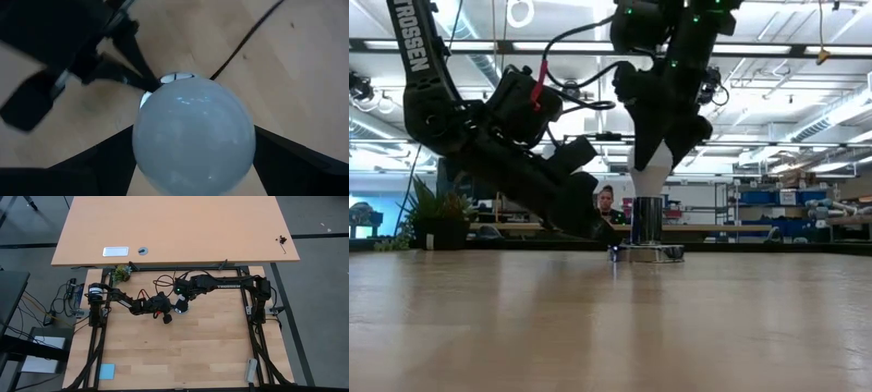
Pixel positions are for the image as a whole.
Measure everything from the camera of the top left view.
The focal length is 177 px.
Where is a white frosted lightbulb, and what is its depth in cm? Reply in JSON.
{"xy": [194, 135], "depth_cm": 7.6}
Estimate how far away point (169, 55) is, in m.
0.22
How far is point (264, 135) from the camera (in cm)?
8.7
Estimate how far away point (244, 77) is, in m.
0.22
